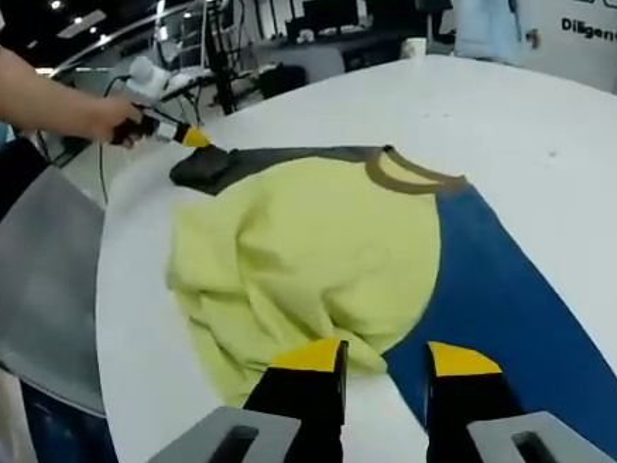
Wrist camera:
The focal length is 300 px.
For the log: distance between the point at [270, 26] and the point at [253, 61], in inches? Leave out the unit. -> 52.3
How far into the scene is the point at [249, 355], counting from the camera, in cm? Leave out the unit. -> 18.6
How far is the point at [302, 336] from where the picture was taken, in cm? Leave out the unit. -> 19.7
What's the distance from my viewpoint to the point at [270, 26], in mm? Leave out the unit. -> 5165
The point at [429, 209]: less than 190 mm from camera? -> No.
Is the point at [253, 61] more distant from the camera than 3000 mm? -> Yes.
